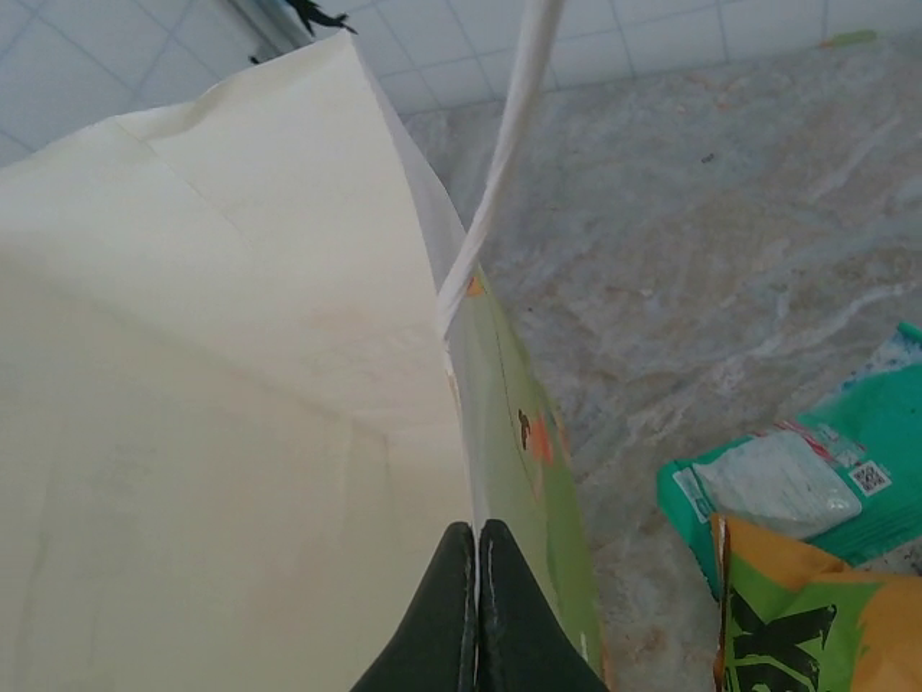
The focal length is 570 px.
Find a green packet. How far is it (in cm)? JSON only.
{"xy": [830, 479], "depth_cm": 26.1}
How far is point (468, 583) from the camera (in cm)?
7.2
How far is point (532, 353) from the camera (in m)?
0.42
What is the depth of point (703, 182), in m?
0.41
